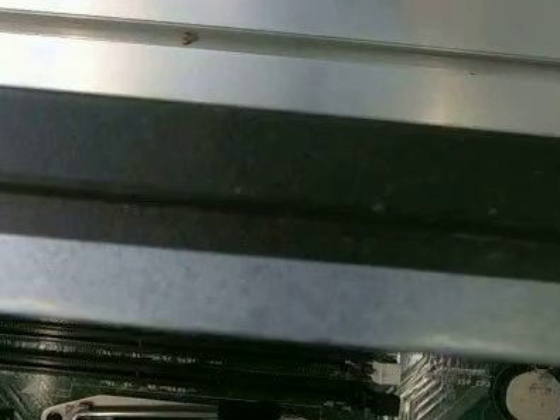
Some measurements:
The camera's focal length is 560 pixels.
[request] Which one is deeper in the image, pixel (379, 171) or pixel (181, 48)? Reply in plain English.
[reply] Pixel (181, 48) is more distant.
[request] Quick one: depth of pixel (139, 89)? Reply in plain English.
[reply] Depth: 22.0 cm.
[request] Could you estimate how far pixel (313, 101) is from the camera? Reply in plain English.
[reply] Depth: 22.9 cm.
[request] Depth to pixel (410, 269), please. Reply in plain English.
[reply] Roughly 4.7 cm.
[request] What distance is pixel (549, 122) from the camera at? Reply in plain English.
[reply] I'd say 23.9 cm.
[request] Need depth of pixel (126, 362) from the camera. Reply in plain English.
[reply] Pixel (126, 362) sits about 18.6 cm away.
[request] How much is the distance from pixel (410, 269) to pixel (181, 48)? Reply in plain English.
[reply] It comes to 19.7 cm.
